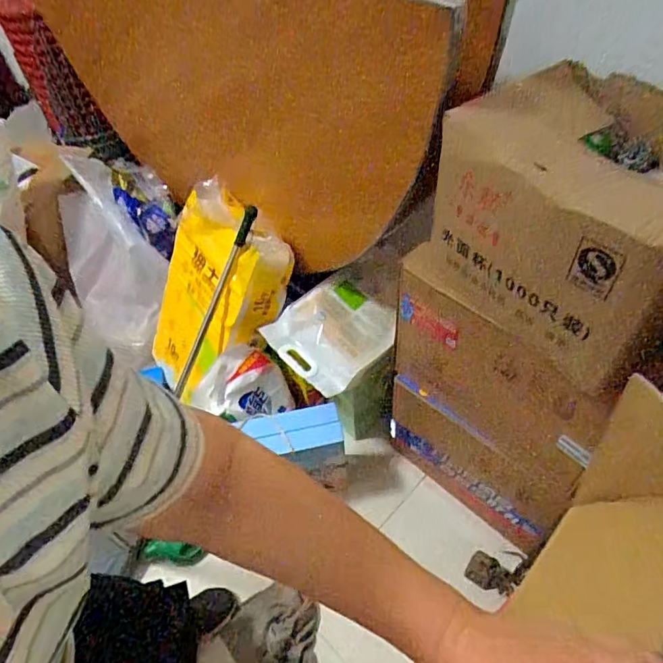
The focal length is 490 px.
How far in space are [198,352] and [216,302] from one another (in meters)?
0.167

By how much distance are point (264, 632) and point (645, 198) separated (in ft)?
3.568

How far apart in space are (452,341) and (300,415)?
39.2 centimetres

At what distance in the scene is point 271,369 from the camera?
120.8 centimetres

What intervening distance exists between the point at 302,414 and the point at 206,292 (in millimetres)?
385

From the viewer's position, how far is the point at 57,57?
153.7cm

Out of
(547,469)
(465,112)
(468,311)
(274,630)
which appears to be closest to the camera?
(465,112)

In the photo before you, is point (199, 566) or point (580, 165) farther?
point (199, 566)

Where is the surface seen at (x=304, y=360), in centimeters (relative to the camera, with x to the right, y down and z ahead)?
(-6.3, 6.7, 113.3)

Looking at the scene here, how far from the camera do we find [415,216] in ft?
3.043

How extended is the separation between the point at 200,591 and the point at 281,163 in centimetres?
96.3

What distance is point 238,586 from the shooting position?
1.138 metres

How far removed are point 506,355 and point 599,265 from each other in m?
0.274

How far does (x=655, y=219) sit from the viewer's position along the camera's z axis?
72.9cm

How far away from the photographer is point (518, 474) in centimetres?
99.5

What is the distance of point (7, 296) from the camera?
20.0cm

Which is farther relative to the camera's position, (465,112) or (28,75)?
(28,75)

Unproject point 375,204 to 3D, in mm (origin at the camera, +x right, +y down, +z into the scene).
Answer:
(83, -239, 927)

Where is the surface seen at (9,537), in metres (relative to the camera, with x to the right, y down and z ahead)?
(-0.131, 0.084, 0.200)

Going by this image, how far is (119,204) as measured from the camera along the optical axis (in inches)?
57.15

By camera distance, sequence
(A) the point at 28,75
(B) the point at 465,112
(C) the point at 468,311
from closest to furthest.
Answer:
(B) the point at 465,112
(C) the point at 468,311
(A) the point at 28,75

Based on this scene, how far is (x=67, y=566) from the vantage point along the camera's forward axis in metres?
0.223

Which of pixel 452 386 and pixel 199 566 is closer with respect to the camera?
pixel 452 386
